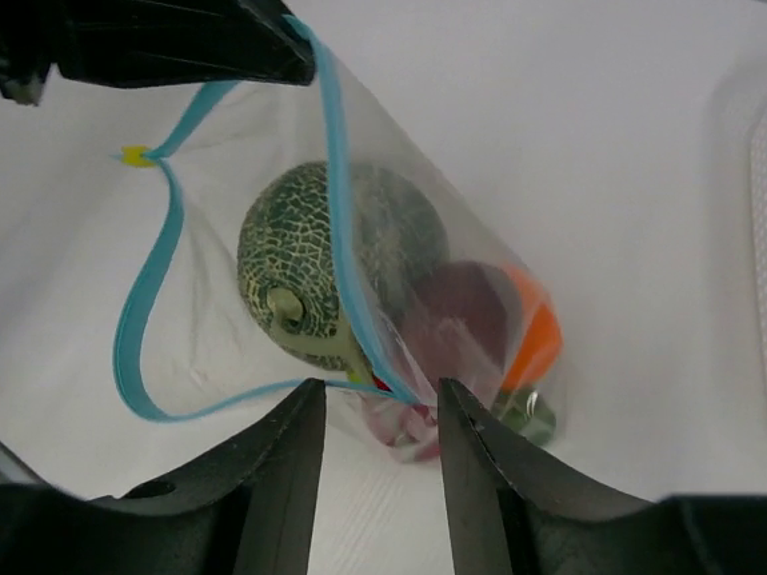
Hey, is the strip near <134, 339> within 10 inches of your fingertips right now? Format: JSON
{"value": false}
